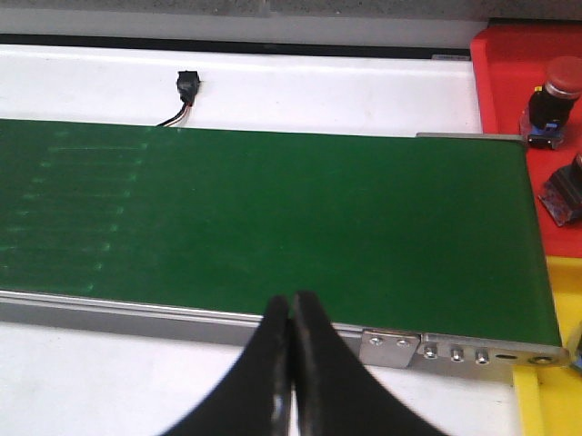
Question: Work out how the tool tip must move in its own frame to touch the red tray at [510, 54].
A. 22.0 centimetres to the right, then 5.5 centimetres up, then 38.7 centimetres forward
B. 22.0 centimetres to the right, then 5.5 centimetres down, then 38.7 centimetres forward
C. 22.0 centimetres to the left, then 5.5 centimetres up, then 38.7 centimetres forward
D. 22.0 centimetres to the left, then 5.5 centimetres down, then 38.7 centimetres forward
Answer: A

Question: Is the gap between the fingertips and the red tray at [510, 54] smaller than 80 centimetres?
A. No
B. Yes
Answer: B

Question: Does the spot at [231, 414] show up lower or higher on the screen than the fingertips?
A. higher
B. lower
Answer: B

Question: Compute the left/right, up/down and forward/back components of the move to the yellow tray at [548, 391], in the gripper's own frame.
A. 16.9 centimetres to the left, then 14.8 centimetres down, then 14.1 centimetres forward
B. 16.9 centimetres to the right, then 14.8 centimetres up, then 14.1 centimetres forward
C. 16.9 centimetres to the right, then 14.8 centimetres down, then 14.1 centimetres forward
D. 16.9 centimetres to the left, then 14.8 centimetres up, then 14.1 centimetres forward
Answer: C

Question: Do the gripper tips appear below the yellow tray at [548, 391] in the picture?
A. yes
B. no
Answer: B

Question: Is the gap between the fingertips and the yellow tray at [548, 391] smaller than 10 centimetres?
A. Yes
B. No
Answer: B

